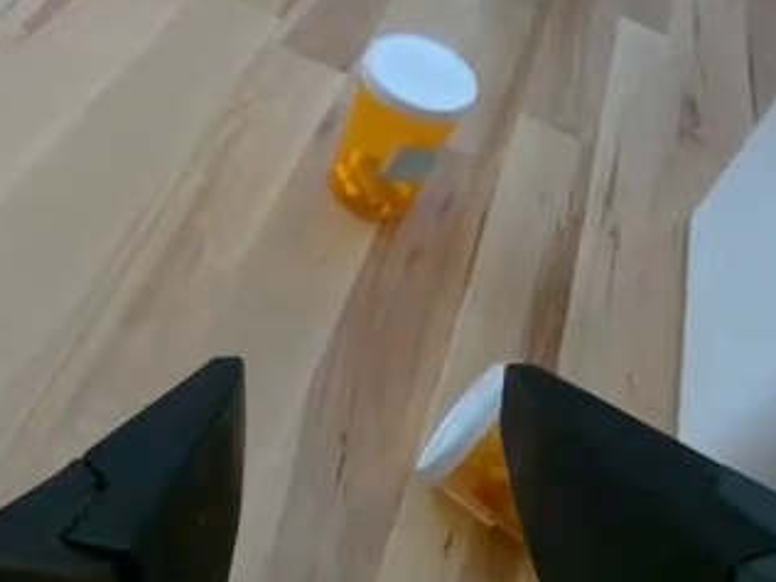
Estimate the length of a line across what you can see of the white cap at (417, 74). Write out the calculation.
Actual size ≈ 4.4 cm
Endpoints: (367, 54), (474, 97)
Apparent size = sqrt((474 - 367)^2 + (97 - 54)^2) = 115 px
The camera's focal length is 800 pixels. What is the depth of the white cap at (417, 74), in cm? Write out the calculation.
Depth = focal length * actual size / apparent size = 800 * 4.4 / 115 = 30.6 cm
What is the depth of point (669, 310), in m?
0.351
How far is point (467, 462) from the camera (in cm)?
24.7
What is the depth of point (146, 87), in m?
0.359
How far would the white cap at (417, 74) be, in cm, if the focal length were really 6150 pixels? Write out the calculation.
Depth = focal length * actual size / apparent size = 6150 * 4.4 / 115 = 235.3 cm
